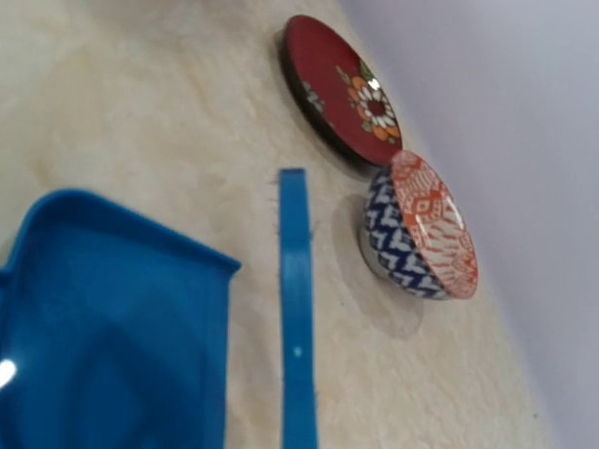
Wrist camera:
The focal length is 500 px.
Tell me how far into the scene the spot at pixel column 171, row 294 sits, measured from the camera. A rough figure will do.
~9 inches
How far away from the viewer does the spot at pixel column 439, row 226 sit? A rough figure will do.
~16 inches
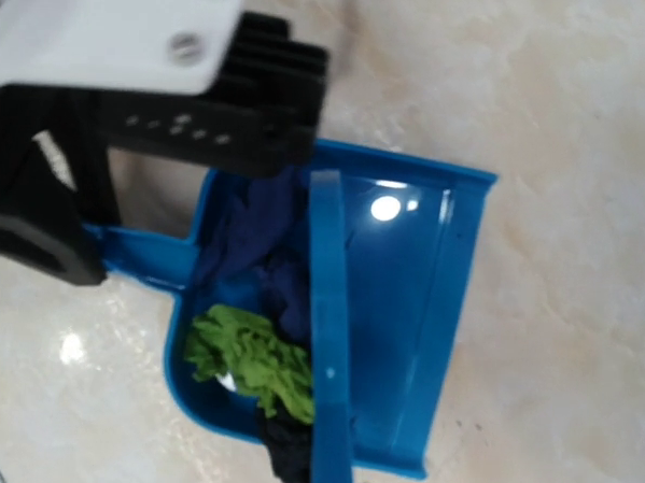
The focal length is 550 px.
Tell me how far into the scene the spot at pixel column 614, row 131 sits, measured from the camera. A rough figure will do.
~9 inches
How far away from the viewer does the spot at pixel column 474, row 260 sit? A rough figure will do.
~9 inches
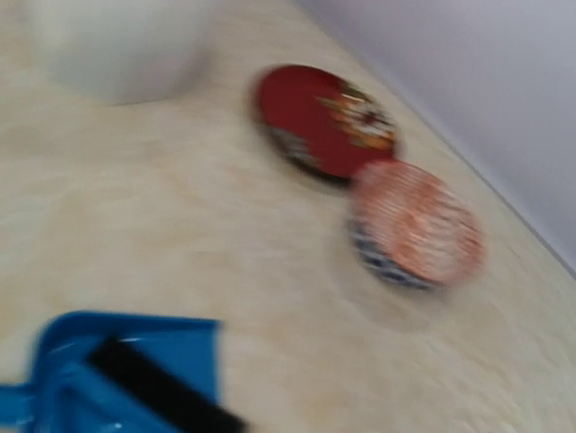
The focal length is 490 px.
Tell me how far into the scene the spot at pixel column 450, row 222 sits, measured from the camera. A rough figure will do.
~16 inches
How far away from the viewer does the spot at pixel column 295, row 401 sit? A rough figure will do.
~12 inches
